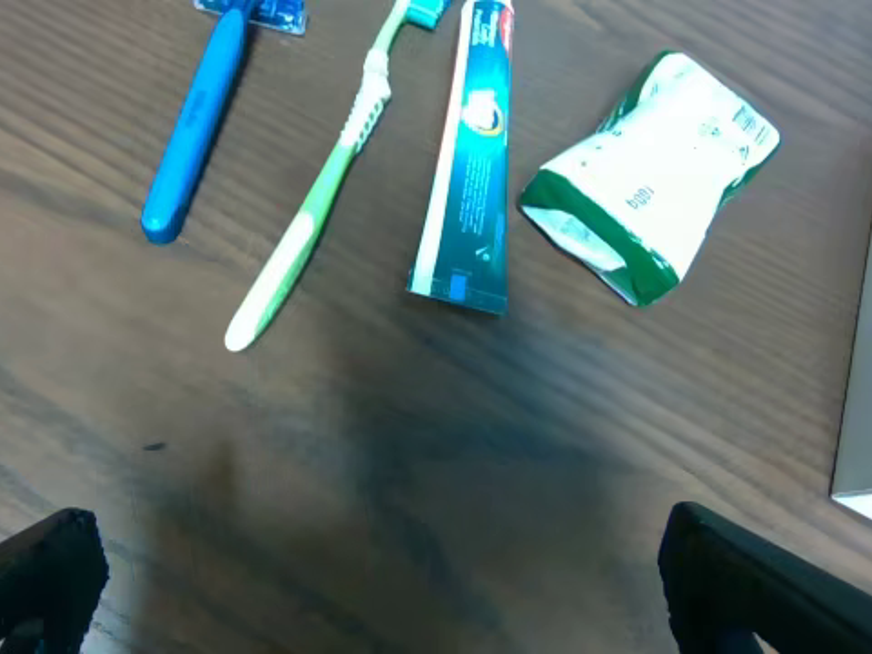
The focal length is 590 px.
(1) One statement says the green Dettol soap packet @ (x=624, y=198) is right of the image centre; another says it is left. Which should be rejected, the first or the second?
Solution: the second
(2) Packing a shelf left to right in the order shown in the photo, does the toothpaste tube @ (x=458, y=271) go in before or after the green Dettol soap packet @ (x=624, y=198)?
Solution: before
